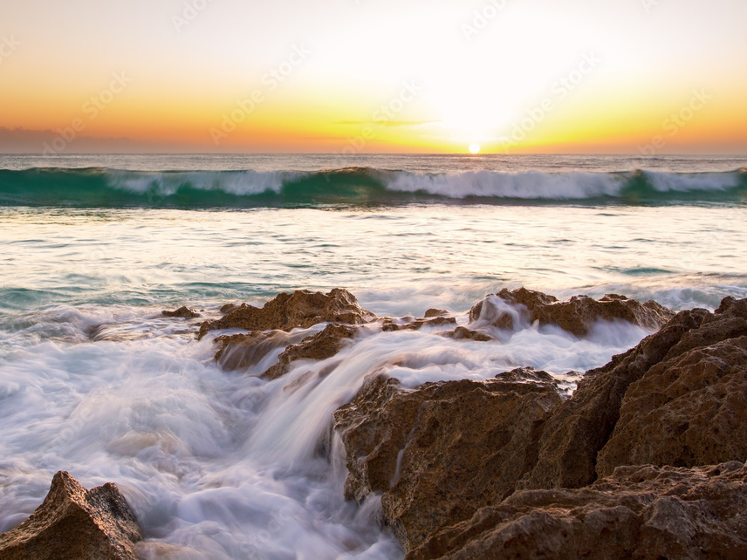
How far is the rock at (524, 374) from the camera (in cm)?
299.9
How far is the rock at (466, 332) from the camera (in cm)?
416.8
